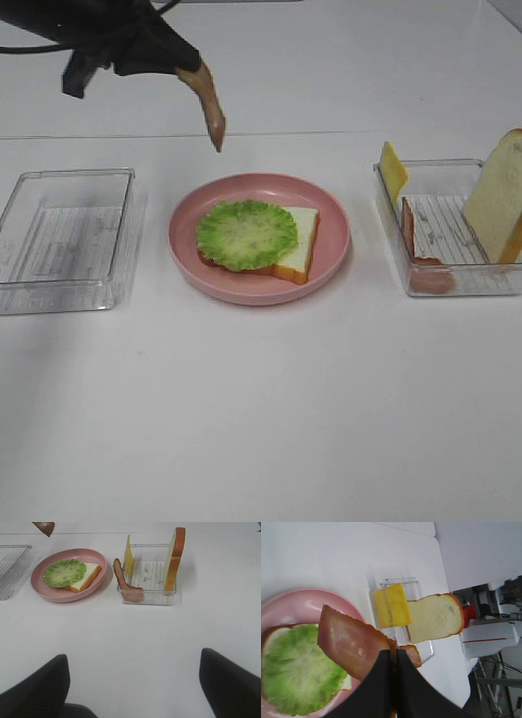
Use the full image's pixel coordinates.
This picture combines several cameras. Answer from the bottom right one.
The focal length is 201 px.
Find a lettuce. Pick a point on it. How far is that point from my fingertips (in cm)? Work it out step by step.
Where the fingertips would meet: at (390, 664), depth ≈ 12.1 cm
Lettuce: at (298, 673), depth ≈ 26.2 cm
Ahead = object depth - fingertip depth = 26.2 - 12.1 = 14.1 cm
Right of the fingertips ≈ -11.9 cm
Down from the fingertips ≈ 4.8 cm
Total distance = sqrt(ahead^2 + right^2 + down^2) = sqrt(14.1^2 + (-11.9)^2 + 4.8^2) = 19.1 cm
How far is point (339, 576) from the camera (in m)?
0.375
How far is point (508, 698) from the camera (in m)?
3.303
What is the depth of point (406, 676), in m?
0.086
